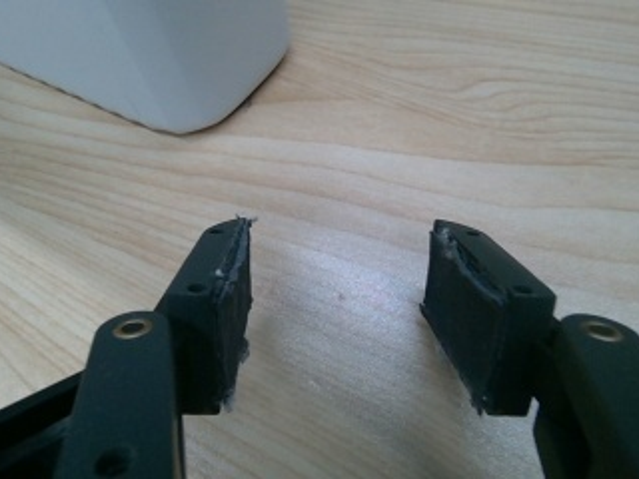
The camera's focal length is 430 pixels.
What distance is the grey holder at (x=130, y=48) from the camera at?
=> 4.7 inches
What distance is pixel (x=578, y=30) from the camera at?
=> 6.5 inches
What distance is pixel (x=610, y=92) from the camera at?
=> 5.8 inches
